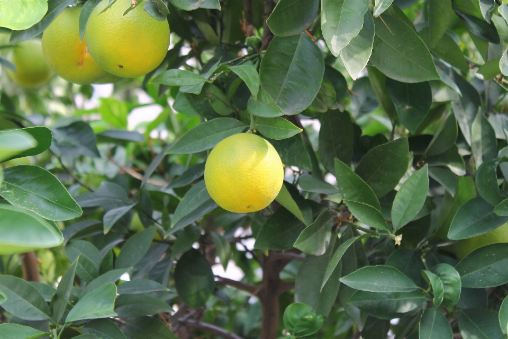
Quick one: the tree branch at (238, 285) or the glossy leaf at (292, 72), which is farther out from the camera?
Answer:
tree branch
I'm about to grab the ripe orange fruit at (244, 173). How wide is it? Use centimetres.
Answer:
7.4
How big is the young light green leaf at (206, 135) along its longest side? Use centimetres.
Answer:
7.9
